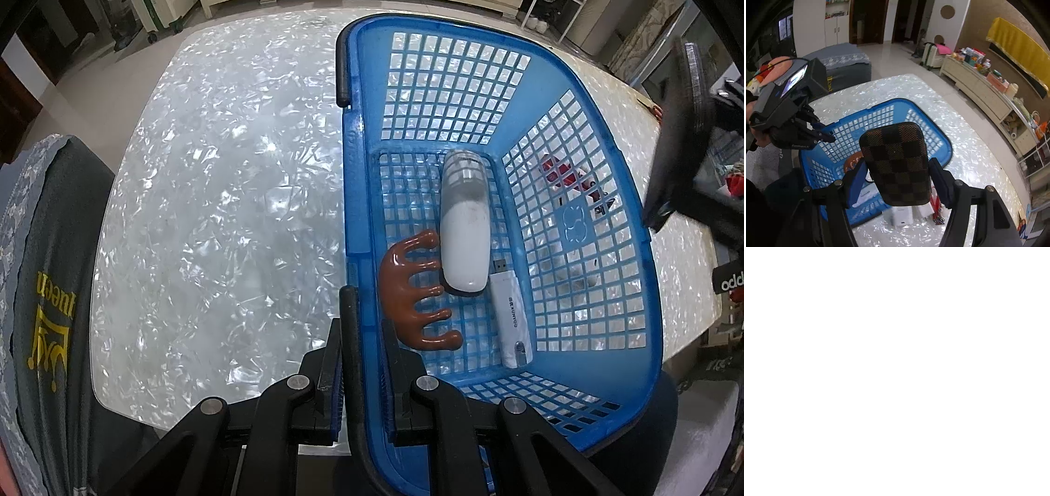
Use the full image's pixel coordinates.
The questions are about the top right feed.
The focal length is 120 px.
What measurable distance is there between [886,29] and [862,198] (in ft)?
10.92

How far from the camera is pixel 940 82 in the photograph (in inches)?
61.43

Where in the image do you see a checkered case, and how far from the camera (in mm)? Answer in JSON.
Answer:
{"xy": [896, 163], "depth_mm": 101}

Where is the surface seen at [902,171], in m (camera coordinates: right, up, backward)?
(0.003, -0.038, -0.102)

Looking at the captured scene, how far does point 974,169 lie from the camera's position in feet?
1.10

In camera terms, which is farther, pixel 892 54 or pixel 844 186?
pixel 892 54

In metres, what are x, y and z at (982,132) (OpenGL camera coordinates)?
(0.970, -0.040, -1.109)

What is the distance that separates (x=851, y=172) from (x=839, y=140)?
0.20m

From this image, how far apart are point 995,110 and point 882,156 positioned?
1674mm

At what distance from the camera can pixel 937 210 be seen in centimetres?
23.0

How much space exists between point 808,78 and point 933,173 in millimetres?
177

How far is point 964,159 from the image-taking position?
0.35 metres

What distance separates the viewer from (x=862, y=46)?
230.0 cm

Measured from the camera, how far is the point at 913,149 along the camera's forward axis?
95 mm

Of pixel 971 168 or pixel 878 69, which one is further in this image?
pixel 878 69

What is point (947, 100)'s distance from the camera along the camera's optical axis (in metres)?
1.32

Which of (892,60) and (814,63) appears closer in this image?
(814,63)

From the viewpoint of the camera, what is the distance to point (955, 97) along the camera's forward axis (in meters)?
1.40
